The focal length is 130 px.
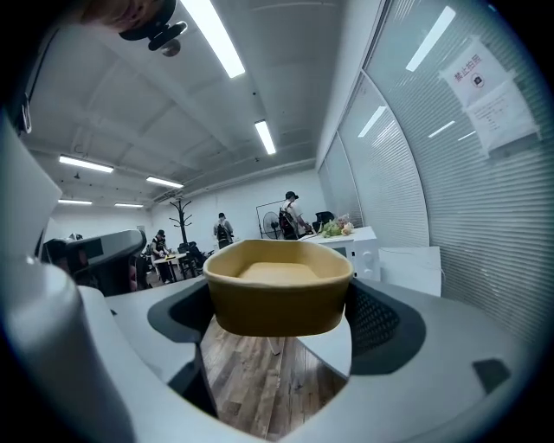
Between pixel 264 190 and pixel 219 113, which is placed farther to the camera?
pixel 264 190

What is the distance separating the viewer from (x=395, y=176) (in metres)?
1.04

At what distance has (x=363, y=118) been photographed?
116.5cm

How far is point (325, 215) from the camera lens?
2237 mm

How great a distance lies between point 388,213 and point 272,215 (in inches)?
141.54

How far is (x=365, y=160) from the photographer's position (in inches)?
58.41

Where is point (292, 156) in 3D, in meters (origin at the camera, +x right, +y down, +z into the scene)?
(0.502, -2.253, 4.357)

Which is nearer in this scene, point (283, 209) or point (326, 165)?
point (283, 209)

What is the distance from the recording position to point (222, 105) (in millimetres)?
2330

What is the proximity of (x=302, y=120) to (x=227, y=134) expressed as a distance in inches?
89.65

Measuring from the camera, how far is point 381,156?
1152 mm

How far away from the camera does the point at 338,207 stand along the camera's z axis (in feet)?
10.63

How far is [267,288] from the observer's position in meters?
0.07

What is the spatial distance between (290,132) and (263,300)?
4.75m

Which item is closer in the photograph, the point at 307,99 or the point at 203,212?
the point at 307,99

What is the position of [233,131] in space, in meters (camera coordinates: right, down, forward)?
(-1.329, -2.610, 3.355)

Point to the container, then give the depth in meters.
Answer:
[280,295], 0.076 meters

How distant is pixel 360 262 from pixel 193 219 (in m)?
6.35
